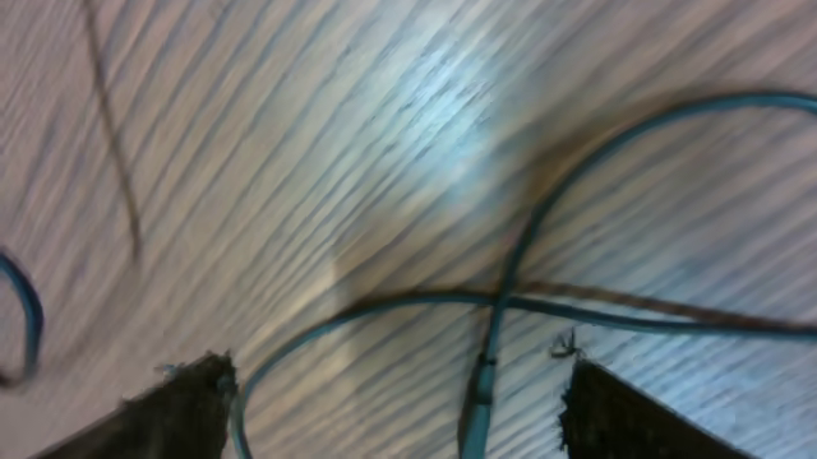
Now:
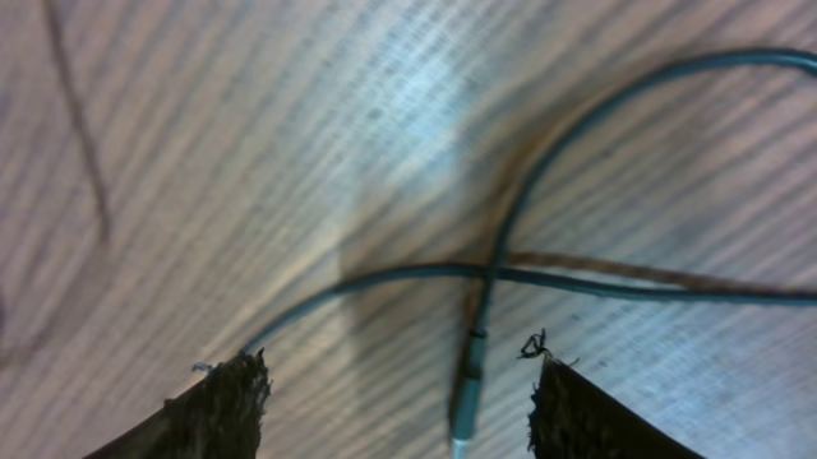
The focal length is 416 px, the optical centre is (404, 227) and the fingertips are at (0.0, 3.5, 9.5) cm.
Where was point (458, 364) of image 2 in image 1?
[468, 389]
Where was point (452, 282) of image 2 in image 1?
[463, 308]
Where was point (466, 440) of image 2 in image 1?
out of view
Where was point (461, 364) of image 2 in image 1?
[471, 389]
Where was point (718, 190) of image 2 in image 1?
[726, 226]
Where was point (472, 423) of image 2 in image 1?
[483, 447]
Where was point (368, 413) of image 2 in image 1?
[381, 432]
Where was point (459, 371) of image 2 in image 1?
[469, 396]
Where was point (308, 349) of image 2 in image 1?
[322, 368]
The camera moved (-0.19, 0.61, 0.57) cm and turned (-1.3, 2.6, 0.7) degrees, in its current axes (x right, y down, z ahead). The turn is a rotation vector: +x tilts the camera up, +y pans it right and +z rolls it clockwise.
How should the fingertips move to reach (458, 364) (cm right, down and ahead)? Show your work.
In image 1: (468, 389)
Lens distortion: small, but the point shifts too little to triangulate reliably
Depth by eye ≈ 14.2 cm
Right of the camera = (x − centre x) × depth / focal length = (458 − 404) × 14.2 / 416 = 1.8 cm
Down from the camera = (y − centre y) × depth / focal length = (364 − 227) × 14.2 / 416 = 4.7 cm
Offset = (right, down, depth) − fingertips = (1.8, 4.7, 14.2) − (0.0, 3.5, 9.5) = (1.8, 1.2, 4.7) cm
Would the fingertips close on that exact spot? no
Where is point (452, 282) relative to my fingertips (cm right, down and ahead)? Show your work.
In image 1: (463, 308)
Lens distortion: small
With the camera's turn undone = (463, 308) rotated by (1.3, -2.6, -0.7) degrees = (445, 297)
Disparity in y = 297 − 282 = 15 px
Pixels from centre = 297 − 227 = 70 px
Depth = (focal length × move down − pixels from centre × move ahead) / disparity = (416 × 0.61 − 70 × 0.57) / 15 = (253.76 − 39.9) / 15 = 213.86 / 15 = 14.3 cm
Right of the camera = (x − centre x) × depth / focal length = (452 − 404) × 14.3 / 416 = 1.7 cm
Down from the camera = (y − centre y) × depth / focal length = (282 − 227) × 14.3 / 416 = 1.9 cm
Offset = (right, down, depth) − fingertips = (1.7, 1.9, 14.3) − (0.0, 3.5, 9.5) = (1.7, -1.6, 4.8) cm
Would the fingertips close on that exact spot? no
